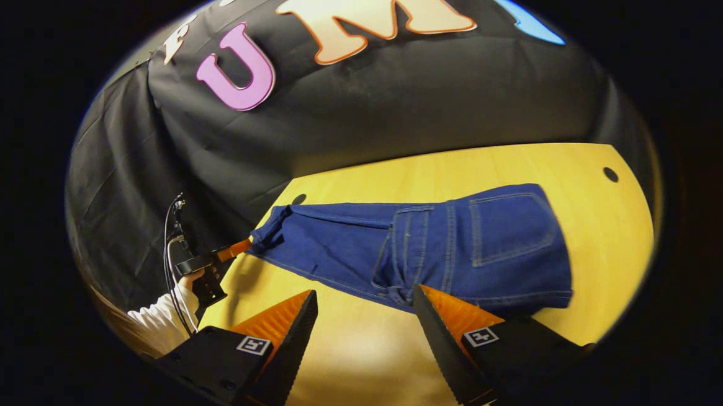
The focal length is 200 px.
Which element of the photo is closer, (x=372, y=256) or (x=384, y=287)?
(x=384, y=287)

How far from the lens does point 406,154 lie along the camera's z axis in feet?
1.748

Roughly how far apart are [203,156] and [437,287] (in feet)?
3.310

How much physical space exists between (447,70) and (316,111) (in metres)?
0.353

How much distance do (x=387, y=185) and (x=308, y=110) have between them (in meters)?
0.318

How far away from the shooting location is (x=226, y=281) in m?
0.456

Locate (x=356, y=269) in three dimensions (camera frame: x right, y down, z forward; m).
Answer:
(-0.008, 0.126, 0.314)

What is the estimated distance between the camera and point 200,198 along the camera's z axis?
0.772 metres

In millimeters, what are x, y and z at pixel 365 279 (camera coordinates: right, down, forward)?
(6, 138, 294)

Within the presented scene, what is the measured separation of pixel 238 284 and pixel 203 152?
67.8 cm

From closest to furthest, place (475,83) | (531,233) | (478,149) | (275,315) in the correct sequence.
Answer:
(275,315) < (531,233) < (475,83) < (478,149)

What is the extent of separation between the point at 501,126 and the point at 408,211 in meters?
0.356

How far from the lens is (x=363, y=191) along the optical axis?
20.27 inches

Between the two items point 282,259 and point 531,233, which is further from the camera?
point 282,259

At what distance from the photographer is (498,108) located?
0.334 metres

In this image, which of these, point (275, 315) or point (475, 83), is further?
point (475, 83)

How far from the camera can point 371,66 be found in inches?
13.67

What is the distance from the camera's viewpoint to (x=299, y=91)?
42.9cm

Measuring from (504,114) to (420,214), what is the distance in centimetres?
36.2

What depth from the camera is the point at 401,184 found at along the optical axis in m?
0.470

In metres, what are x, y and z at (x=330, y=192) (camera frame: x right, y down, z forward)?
(-0.090, -0.035, 0.575)

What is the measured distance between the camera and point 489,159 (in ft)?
1.297

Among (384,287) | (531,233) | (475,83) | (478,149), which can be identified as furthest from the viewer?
(478,149)
